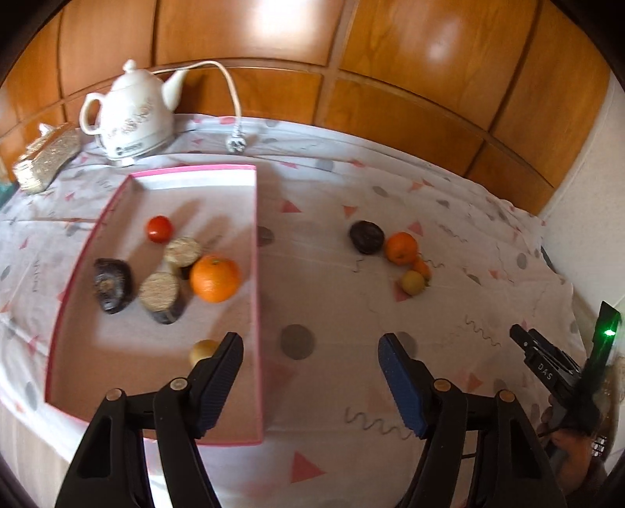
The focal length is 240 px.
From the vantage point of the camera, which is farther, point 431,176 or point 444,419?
point 431,176

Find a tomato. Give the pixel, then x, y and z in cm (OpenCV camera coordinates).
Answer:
(159,229), at (-14.9, -4.3, 20.2)

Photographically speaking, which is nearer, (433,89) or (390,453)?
(390,453)

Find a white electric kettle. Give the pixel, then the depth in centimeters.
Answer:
(133, 113), 24.3 centimeters

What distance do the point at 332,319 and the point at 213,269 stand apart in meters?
0.109

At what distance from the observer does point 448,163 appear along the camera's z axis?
457mm

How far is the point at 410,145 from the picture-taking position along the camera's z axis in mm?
439

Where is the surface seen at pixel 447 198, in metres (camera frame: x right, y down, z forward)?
(0.257, -0.139, 0.382)

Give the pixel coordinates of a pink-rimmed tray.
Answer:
(252, 274)

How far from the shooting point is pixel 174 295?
16.0cm

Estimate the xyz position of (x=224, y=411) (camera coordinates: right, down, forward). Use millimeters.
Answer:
(-60, 98, 141)

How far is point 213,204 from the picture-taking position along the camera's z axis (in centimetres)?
26.2

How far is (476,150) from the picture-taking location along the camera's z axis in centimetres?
41.2

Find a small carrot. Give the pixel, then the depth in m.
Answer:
(422, 269), 0.253 m

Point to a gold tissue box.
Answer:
(46, 158)

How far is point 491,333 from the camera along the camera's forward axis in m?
0.236

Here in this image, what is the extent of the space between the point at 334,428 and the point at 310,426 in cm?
1.8

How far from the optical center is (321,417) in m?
0.155

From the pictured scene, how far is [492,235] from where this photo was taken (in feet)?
1.201

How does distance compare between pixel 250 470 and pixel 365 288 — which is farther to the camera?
pixel 365 288

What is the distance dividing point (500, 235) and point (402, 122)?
30.9 cm

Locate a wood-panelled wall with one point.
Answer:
(352,59)

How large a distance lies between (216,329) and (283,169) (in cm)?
24.7
